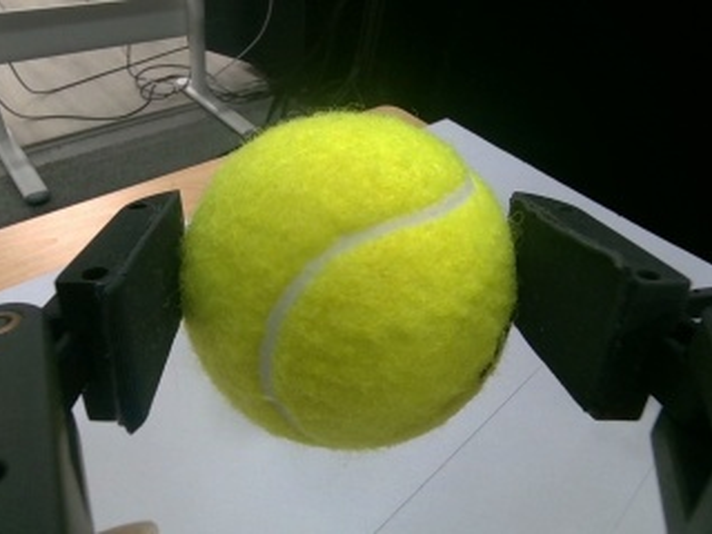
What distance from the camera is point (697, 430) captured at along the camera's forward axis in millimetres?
72

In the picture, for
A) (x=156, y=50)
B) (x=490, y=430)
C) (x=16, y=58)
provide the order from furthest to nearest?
(x=156, y=50)
(x=16, y=58)
(x=490, y=430)

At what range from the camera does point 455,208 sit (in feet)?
0.283

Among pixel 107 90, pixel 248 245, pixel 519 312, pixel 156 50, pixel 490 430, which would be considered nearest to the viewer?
pixel 248 245

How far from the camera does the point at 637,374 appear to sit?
8.2 centimetres

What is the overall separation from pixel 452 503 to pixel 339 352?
0.854 feet

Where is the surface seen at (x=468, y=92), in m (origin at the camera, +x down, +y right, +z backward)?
(-0.521, 0.331, -1.468)

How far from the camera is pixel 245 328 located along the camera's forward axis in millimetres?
85

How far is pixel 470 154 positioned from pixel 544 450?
38.7 centimetres

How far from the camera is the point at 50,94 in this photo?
177.1cm

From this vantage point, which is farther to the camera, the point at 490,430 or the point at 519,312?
the point at 490,430

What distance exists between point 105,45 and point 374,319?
187.9 centimetres

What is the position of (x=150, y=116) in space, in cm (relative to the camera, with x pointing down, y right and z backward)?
(-58.3, -79.8, -179.4)

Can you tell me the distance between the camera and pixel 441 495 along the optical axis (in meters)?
0.300

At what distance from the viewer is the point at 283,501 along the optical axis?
27.4 centimetres

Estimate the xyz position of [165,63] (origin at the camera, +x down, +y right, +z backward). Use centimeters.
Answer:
(-93.8, -87.5, -213.2)

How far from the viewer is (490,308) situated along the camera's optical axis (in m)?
0.090

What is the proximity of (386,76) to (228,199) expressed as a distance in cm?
163.7

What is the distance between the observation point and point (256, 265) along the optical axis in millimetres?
82

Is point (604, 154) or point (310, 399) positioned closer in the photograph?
point (310, 399)

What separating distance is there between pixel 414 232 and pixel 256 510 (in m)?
0.245

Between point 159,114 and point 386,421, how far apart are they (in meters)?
1.993

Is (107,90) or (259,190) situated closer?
(259,190)
